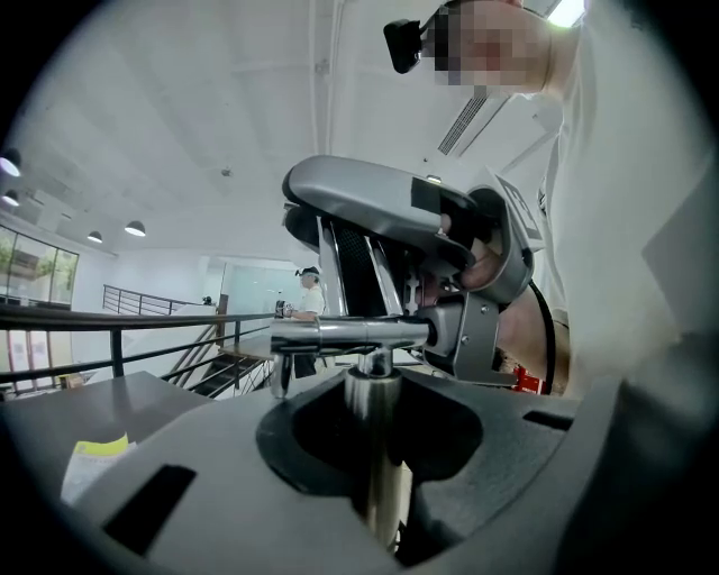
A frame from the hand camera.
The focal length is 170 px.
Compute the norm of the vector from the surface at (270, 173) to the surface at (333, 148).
150.9 cm or so.

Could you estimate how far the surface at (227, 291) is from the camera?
Estimated at 482.1 cm.

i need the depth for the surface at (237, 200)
The depth is 345.0 cm.

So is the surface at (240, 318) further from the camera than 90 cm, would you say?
yes

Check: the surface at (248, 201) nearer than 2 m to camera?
no

